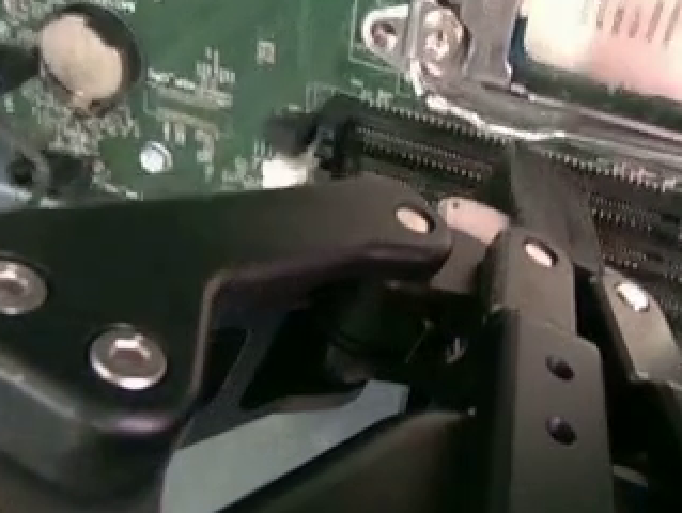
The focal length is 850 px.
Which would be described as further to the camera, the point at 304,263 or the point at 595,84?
the point at 595,84

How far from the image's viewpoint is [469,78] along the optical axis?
16.2cm

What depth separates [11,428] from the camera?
7.3 centimetres

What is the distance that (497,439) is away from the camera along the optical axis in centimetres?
7.9

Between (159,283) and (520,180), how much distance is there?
7.9 cm

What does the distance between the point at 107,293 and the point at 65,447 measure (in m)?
0.015

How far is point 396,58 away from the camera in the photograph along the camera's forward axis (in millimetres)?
171

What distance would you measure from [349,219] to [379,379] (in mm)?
23

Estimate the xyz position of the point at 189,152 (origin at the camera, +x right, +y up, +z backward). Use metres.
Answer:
(-0.035, 0.025, -0.209)

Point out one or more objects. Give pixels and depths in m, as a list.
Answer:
- coin battery (84, 52): 0.195 m
- black socket (648, 240): 0.172 m

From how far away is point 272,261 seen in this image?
9.5 cm

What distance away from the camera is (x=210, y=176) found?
0.211m

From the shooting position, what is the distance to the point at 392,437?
86 mm

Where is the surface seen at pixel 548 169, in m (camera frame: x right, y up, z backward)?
(0.038, 0.016, -0.152)

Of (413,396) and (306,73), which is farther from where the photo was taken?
(306,73)

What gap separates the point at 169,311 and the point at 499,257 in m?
0.051

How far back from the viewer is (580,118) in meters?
0.159

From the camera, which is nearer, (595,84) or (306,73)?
(595,84)
